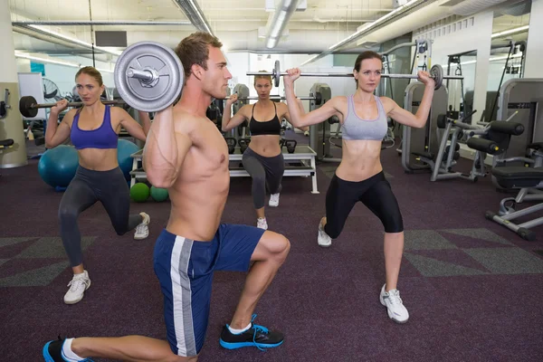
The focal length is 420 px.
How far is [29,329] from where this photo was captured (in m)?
1.90

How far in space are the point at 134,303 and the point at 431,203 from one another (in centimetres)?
313

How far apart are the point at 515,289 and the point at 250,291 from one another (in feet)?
5.11

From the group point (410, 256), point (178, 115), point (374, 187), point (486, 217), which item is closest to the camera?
point (178, 115)

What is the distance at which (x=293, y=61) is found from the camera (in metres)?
15.4

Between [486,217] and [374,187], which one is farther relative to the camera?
[486,217]

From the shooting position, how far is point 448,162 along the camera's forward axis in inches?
211

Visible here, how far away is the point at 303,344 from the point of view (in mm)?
1786

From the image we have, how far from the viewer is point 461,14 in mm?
6504

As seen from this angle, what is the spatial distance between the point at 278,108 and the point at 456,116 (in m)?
3.15

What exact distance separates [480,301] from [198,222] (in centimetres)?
161

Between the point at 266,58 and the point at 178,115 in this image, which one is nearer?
the point at 178,115

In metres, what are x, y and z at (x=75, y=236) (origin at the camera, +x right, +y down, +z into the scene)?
(-1.02, 0.29, 2.18)

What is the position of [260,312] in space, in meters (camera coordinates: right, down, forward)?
(-0.06, 0.65, 2.05)

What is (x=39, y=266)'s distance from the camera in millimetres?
2656

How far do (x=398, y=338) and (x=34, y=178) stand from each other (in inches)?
209

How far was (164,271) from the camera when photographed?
134cm

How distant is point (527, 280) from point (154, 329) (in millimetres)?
2062

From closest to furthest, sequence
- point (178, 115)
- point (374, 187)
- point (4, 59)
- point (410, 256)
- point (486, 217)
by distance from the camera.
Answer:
1. point (178, 115)
2. point (374, 187)
3. point (410, 256)
4. point (486, 217)
5. point (4, 59)

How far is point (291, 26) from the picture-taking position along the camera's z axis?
11.3 meters

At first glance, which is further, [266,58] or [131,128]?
[266,58]

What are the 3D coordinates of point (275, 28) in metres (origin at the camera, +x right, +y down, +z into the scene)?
(0.08, -3.03, 8.32)

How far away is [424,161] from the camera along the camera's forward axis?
230 inches
